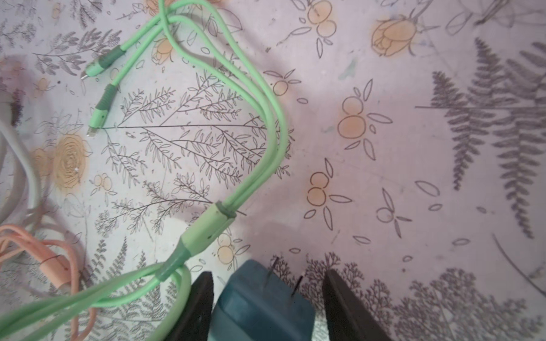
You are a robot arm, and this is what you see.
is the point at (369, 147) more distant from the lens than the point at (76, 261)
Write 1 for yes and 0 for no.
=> 0
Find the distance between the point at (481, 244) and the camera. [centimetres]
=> The depth is 8.6cm.
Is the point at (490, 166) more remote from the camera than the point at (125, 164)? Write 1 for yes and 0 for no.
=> 0
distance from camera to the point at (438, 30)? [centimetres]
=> The depth is 9.3cm.
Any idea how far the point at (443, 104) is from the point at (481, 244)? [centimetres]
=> Approximately 5.7cm.
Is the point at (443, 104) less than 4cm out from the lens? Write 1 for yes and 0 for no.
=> 0
